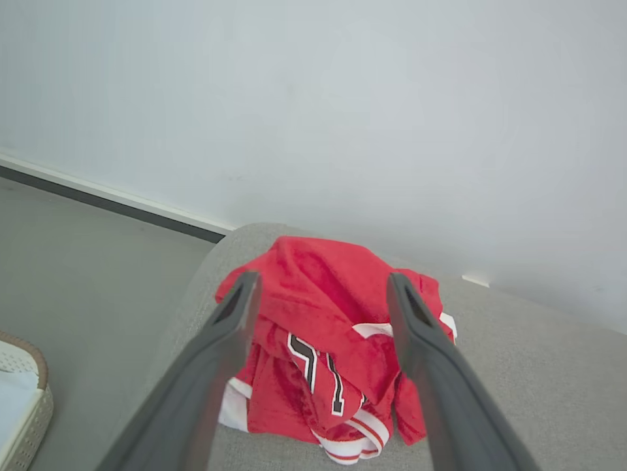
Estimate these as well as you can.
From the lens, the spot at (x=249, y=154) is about 62 cm away.
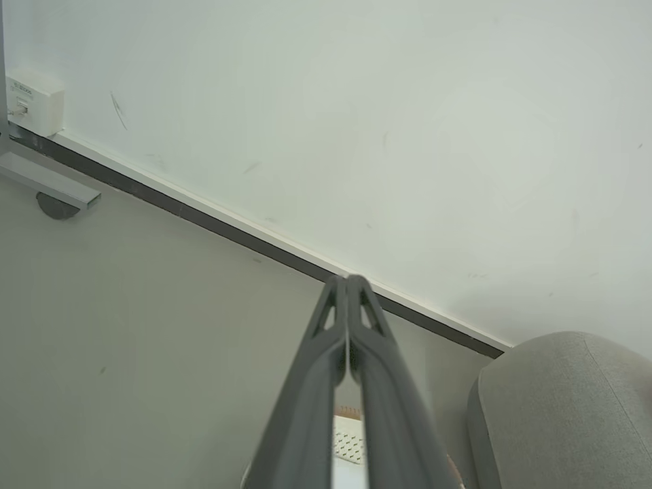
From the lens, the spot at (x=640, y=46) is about 49 cm away.
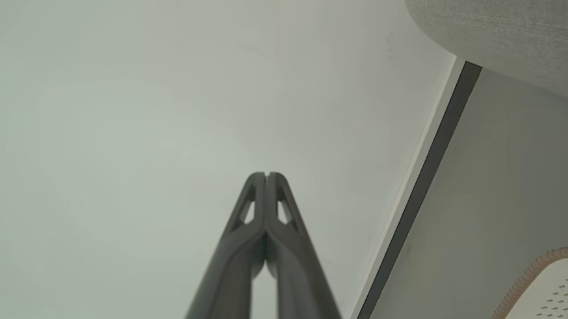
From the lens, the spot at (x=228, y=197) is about 73 cm away.
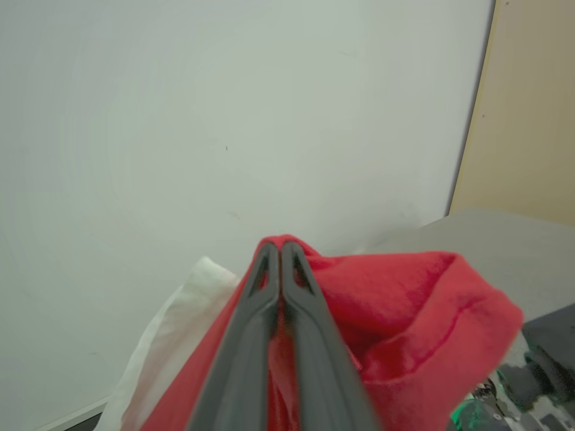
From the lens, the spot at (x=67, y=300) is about 51 cm away.
